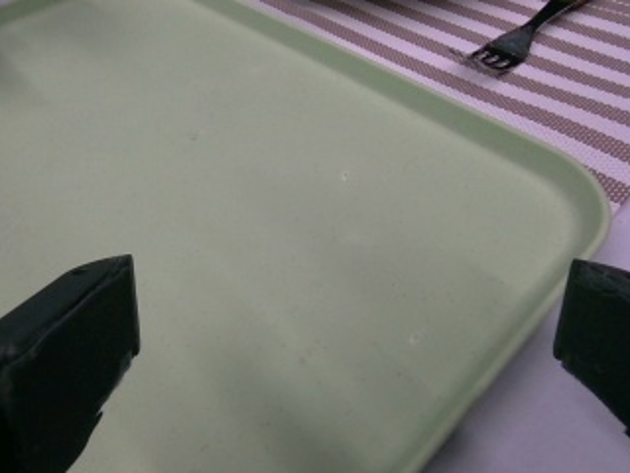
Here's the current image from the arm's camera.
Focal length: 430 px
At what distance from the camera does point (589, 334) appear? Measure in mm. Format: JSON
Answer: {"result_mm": 81}
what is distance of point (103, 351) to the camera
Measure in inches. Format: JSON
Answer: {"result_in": 2.9}
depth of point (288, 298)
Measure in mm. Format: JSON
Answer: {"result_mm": 152}
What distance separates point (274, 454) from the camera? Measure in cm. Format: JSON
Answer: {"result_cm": 12.2}
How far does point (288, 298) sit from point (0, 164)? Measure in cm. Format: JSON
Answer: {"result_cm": 16.8}
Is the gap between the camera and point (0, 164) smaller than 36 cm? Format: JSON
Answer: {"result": true}
